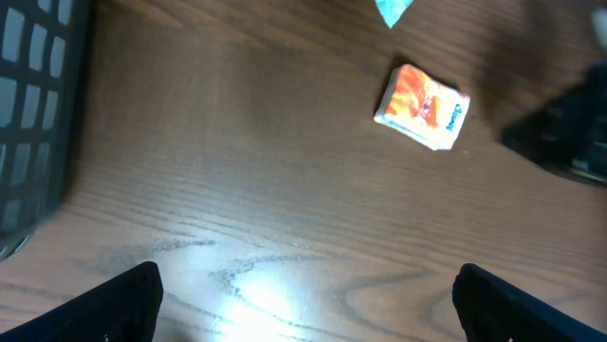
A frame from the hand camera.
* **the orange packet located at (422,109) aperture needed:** 5.6cm
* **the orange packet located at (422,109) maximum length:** 8.2cm
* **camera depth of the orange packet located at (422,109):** 28.9cm
